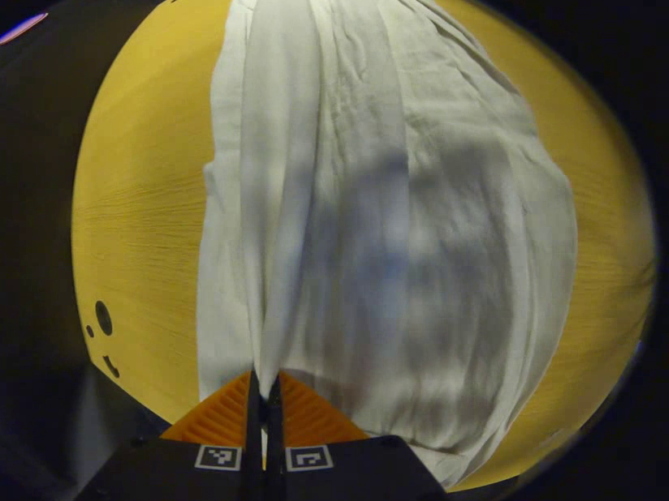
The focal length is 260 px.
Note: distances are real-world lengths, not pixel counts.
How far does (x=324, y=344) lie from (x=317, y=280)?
0.142 ft

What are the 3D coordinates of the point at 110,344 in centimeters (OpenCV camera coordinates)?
(-29.7, 14.9, 23.2)

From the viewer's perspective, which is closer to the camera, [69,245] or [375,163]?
[375,163]

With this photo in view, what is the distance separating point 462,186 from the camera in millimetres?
121

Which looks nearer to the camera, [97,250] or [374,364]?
[374,364]

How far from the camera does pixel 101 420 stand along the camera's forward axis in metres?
0.207

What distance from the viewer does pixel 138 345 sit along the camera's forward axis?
0.208 metres

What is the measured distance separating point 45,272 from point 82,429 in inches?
12.36

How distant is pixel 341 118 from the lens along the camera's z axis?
14.4cm

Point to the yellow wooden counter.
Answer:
(135, 211)

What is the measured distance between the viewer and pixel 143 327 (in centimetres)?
20.2

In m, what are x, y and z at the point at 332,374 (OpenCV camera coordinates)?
(0.003, 0.082, 0.138)

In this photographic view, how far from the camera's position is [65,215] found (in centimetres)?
24.0

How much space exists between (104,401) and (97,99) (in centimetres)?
65.5

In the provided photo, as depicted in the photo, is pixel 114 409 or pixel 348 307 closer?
pixel 348 307

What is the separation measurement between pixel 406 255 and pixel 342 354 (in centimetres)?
7.1

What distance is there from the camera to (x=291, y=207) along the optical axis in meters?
0.141

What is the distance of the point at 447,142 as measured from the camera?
0.122 meters
